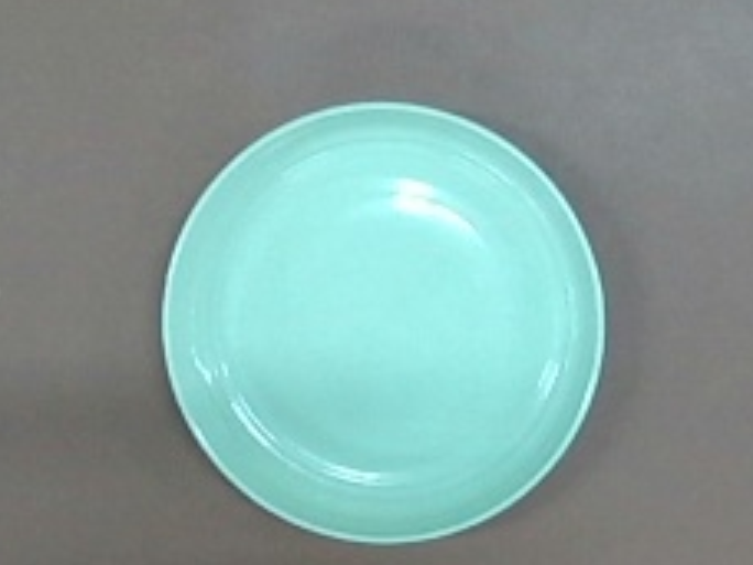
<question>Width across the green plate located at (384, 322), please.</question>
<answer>About 19.8 centimeters</answer>
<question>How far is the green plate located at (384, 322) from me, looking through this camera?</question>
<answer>About 59.5 centimeters</answer>
